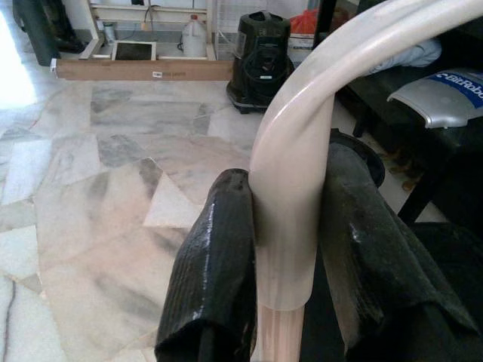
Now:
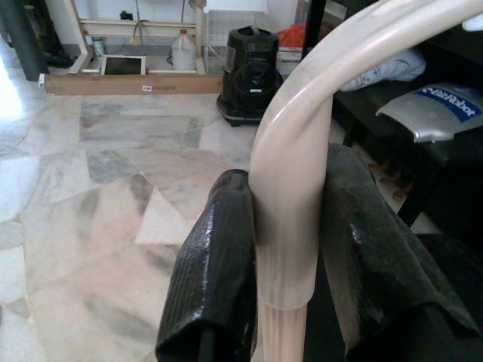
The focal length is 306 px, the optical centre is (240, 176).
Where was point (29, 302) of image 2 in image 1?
[41, 279]
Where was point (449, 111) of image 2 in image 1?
[463, 97]
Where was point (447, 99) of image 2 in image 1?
[463, 84]
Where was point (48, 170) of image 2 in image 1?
[60, 153]
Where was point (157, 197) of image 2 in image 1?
[166, 181]
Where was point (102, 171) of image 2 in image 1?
[112, 155]
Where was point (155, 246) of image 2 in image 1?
[162, 229]
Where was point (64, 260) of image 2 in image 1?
[74, 240]
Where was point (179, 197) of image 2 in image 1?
[188, 182]
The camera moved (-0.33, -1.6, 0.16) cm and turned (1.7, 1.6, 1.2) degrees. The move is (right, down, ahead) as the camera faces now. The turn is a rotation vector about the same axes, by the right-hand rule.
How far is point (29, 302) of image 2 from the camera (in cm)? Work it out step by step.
In image 1: (41, 279)
Lens distortion: small
Corrected for the turn = (41, 279) rotated by (-1.7, -1.6, -1.2) degrees = (29, 296)
Shift in y = 296 - 302 = -6 px, too small to triangulate
Depth ≈ 77.2 cm
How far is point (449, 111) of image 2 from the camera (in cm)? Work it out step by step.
In image 1: (463, 97)
Lens distortion: small
Corrected for the turn = (463, 97) rotated by (-1.7, -1.6, -1.2) degrees = (447, 104)
Shift in y = 104 - 111 = -7 px, too small to triangulate
Depth ≈ 65.4 cm
